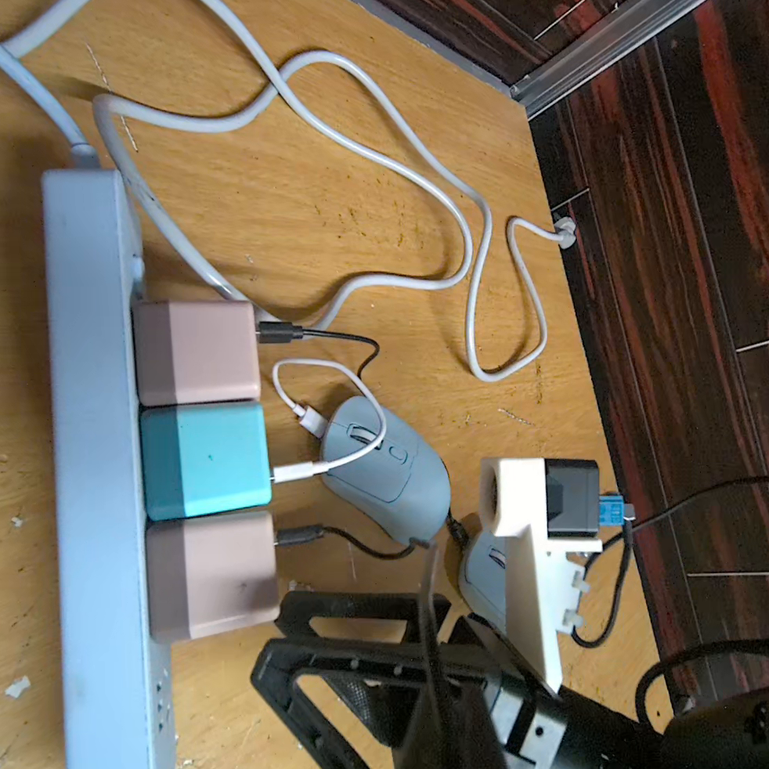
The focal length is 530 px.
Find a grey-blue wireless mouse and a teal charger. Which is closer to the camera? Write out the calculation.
Grey-blue wireless mouse: at (385, 470), depth ~ 31.1 cm
Teal charger: at (203, 460), depth ~ 19.9 cm
Compare the depths: 19.9 < 31.1
Closer to the camera: teal charger
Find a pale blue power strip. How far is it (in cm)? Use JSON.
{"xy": [101, 505], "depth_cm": 18.2}
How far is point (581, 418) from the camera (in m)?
0.584
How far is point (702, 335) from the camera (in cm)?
57.6
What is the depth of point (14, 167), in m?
0.224
